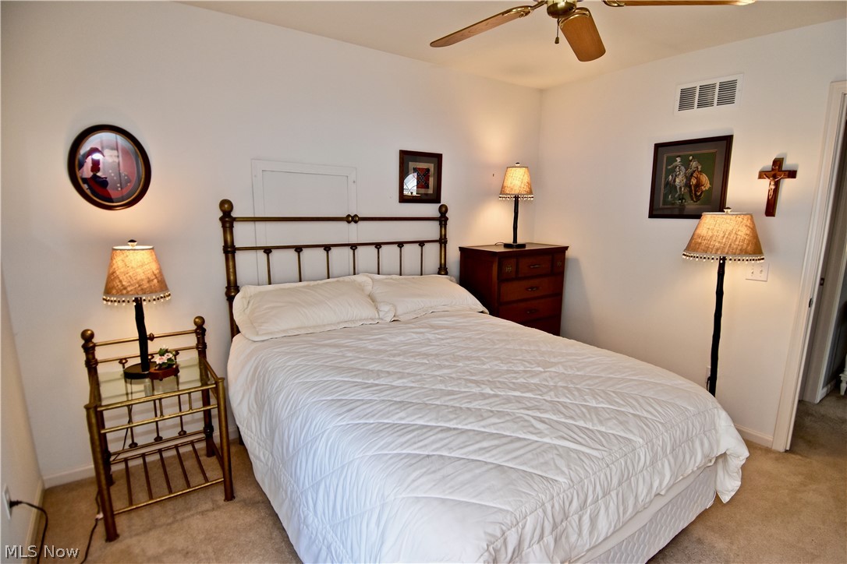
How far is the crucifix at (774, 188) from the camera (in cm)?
252.3
